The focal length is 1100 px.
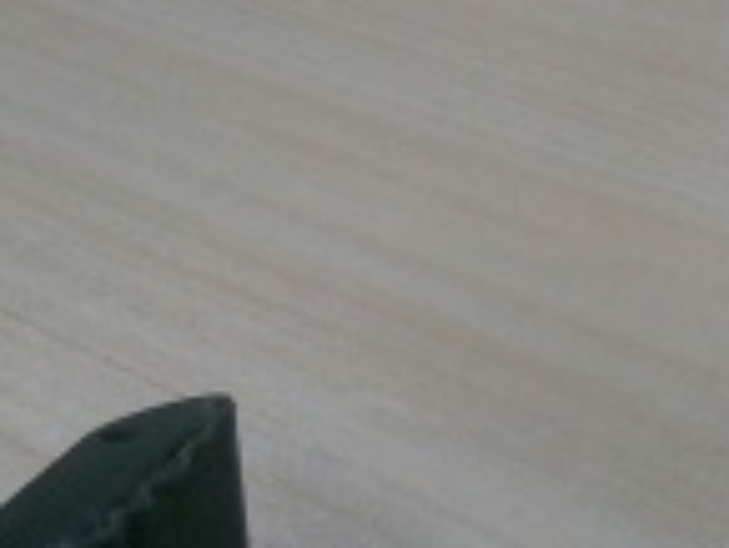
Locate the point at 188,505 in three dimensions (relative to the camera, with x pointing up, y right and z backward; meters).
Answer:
(-0.017, -0.012, -0.081)

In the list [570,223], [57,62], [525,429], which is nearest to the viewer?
[525,429]

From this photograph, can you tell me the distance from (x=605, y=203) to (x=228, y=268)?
4.7 cm

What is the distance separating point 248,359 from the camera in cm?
12.9

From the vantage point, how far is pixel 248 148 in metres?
0.155

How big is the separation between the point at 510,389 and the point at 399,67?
6.1 centimetres

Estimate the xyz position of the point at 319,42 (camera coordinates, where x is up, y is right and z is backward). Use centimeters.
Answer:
(3.4, -0.6, -17.0)

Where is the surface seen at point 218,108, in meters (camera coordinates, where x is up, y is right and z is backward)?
(0.023, -0.019, -0.162)

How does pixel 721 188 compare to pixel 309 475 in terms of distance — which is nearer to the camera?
pixel 309 475

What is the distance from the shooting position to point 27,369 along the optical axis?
13.3cm

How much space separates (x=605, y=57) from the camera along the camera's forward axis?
159 millimetres

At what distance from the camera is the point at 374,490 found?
11.4 cm

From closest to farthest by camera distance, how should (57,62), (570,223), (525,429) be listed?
(525,429) → (570,223) → (57,62)

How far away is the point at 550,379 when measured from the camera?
12.0 centimetres

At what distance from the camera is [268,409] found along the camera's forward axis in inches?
4.86

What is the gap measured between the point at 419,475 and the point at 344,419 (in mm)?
11

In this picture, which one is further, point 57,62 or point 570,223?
point 57,62

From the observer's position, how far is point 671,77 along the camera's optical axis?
15.4cm

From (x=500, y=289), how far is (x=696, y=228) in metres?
0.026

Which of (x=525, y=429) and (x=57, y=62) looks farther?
(x=57, y=62)

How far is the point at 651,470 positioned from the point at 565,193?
1.71 inches

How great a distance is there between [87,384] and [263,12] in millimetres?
72

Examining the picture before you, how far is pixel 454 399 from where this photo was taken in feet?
0.395
